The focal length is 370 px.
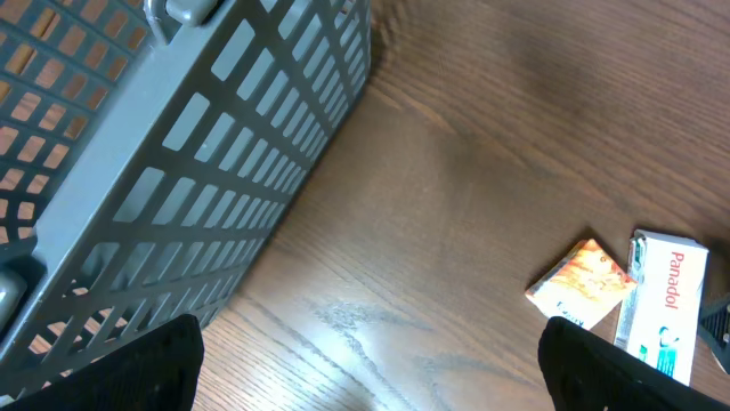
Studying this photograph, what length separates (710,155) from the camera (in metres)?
0.340

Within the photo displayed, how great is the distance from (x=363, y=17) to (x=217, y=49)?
6.68 inches

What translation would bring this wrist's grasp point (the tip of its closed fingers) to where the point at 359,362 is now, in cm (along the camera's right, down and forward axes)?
(-0.7, 12.0, 26.8)

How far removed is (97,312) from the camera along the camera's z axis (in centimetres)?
17.8

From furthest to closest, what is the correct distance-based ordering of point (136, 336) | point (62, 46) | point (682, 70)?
point (682, 70), point (62, 46), point (136, 336)

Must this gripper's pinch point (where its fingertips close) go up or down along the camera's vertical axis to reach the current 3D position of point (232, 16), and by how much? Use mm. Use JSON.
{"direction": "up", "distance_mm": 98}

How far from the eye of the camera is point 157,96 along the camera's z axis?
11.7 centimetres

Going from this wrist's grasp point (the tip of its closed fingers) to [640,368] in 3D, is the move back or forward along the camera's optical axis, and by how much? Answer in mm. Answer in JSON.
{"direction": "back", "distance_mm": 29}

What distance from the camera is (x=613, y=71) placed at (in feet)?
1.188

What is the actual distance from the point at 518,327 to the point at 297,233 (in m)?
0.235

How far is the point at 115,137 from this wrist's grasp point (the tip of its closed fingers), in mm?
99

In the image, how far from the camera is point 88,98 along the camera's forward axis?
361 millimetres

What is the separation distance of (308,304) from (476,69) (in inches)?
11.69

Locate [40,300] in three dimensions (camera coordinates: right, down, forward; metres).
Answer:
(-0.108, 0.031, 0.121)

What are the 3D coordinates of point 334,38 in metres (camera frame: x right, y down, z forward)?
(-0.021, -0.108, 0.239)

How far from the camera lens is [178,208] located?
0.609 ft

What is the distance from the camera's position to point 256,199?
0.902 feet

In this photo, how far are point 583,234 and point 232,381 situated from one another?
1.240 ft

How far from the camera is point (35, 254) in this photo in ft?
0.389

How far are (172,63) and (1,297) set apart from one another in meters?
0.091

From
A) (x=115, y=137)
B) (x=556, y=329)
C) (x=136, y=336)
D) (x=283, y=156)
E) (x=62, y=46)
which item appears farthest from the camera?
(x=62, y=46)

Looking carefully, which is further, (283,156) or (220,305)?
(220,305)

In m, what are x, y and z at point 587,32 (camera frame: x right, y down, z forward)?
(0.223, -0.175, 0.371)

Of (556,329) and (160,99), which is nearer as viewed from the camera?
(556,329)

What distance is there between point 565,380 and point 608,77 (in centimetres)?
37.8

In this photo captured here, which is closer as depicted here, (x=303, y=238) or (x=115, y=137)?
(x=115, y=137)

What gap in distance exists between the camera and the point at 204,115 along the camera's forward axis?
0.524ft
